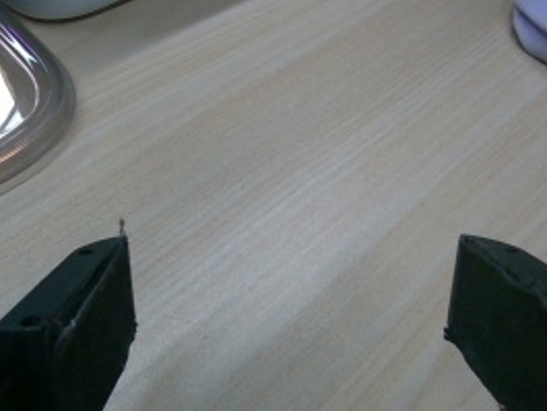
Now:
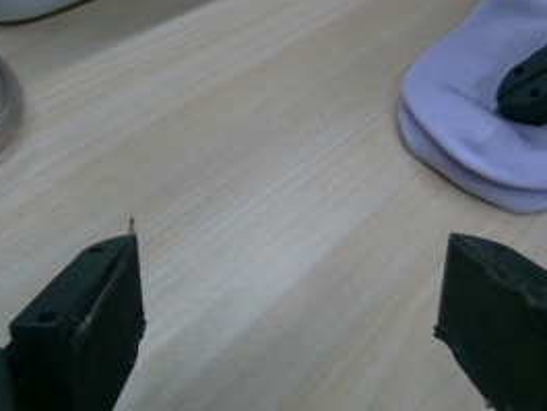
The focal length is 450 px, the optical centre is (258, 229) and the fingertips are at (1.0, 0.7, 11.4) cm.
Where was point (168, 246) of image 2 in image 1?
[218, 235]
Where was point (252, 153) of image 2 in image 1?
[298, 145]
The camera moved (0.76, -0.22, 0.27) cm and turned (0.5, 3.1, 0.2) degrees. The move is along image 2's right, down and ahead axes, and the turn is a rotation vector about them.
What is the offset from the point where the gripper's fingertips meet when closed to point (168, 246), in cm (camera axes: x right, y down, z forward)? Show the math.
In image 1: (218, 235)
Lens distortion: small
Corrected for the turn = (218, 235) rotated by (-0.5, -3.1, -0.2) degrees = (193, 239)
Parallax in x = 193 - 168 = 25 px
Pixels from centre = 193 - 258 = -65 px
Depth = (focal length * move right - pixels from centre * move ahead) / parallax = (450 * 0.76 - (-65) * 0.27) / 25 = (342 - (-17.55)) / 25 = 359.55 / 25 = 14.4 cm
Right of the camera = (x - centre x) * depth / focal length = (168 - 258) * 14.4 / 450 = -2.9 cm
Down from the camera = (y - centre y) * depth / focal length = (246 - 229) * 14.4 / 450 = 0.5 cm
From the fingertips = (right, down, depth) - fingertips = (-2.9, 0.5, 14.4) - (1.0, 0.7, 11.4) = (-3.9, -0.2, 3.0) cm
Between the fingers? no
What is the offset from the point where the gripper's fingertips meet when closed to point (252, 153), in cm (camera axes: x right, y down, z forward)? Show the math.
In image 1: (298, 145)
Lens distortion: small
Corrected for the turn = (298, 145) rotated by (-0.5, -3.1, -0.2) degrees = (273, 149)
Parallax in x = 273 - 252 = 21 px
Pixels from centre = 273 - 258 = 15 px
Depth = (focal length * move right - pixels from centre * move ahead) / parallax = (450 * 0.76 - 15 * 0.27) / 21 = (342 - 4.05) / 21 = 337.95 / 21 = 16.1 cm
Right of the camera = (x - centre x) * depth / focal length = (252 - 258) * 16.1 / 450 = -0.2 cm
Down from the camera = (y - centre y) * depth / focal length = (153 - 229) * 16.1 / 450 = -2.7 cm
From the fingertips = (right, down, depth) - fingertips = (-0.2, -2.7, 16.1) - (1.0, 0.7, 11.4) = (-1.2, -3.4, 4.7) cm
Between the fingers? no
